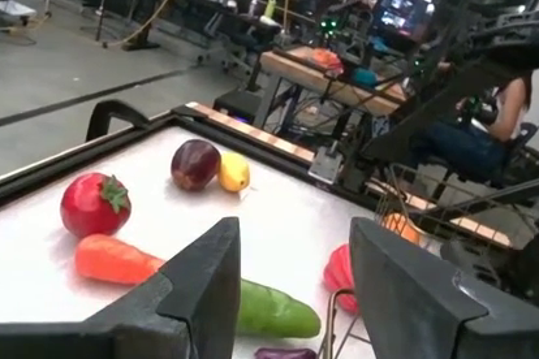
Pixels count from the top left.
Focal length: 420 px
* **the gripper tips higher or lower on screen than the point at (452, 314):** Higher.
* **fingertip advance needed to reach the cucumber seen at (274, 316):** 21.5 centimetres.
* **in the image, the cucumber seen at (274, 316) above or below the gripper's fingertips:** Below.
